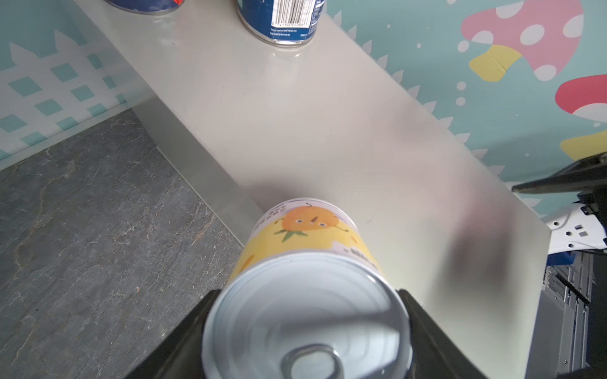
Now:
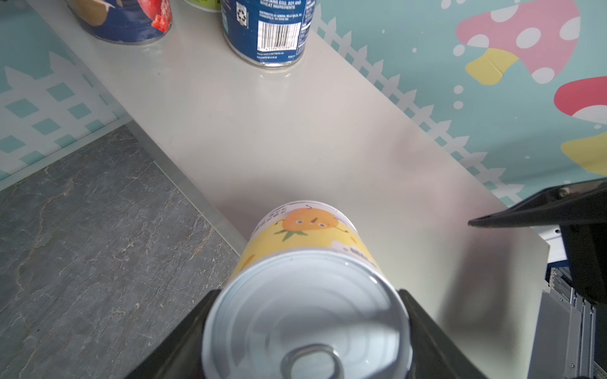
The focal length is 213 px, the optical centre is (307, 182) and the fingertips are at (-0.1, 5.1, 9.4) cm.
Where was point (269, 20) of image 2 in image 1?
out of view
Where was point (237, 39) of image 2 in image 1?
[251, 13]
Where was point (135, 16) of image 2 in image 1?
out of view
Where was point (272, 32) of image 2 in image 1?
[287, 7]
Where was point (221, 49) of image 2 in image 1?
[234, 25]
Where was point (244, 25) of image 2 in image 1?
[259, 0]
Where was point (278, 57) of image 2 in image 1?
[291, 35]
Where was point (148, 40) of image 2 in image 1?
[163, 11]
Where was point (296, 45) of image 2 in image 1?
[309, 23]
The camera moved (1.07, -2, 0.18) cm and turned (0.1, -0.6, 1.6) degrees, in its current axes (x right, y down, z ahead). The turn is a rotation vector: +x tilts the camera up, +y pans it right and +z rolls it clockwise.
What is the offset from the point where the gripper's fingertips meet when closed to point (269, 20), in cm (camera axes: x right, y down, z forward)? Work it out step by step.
Match in image 1: out of view, so can't triangulate
Depth by eye ≈ 17.3 cm
Right of the camera ≈ -3.1 cm
Down from the camera ≈ -12.4 cm
From the fingertips = (right, down, depth) - fingertips = (-3.1, -12.4, 17.3) - (-0.1, 5.1, 9.4) = (-3.0, -17.5, 7.9) cm
Would the fingertips close on that exact spot? no
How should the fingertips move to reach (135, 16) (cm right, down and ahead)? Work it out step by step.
Match in image 1: out of view, so can't triangulate
Depth by eye ≈ 16.9 cm
Right of the camera ≈ -13.7 cm
Down from the camera ≈ -12.4 cm
From the fingertips = (right, down, depth) - fingertips = (-13.7, -12.4, 16.9) - (-0.1, 5.1, 9.4) = (-13.6, -17.5, 7.5) cm
Would the fingertips close on that exact spot? no
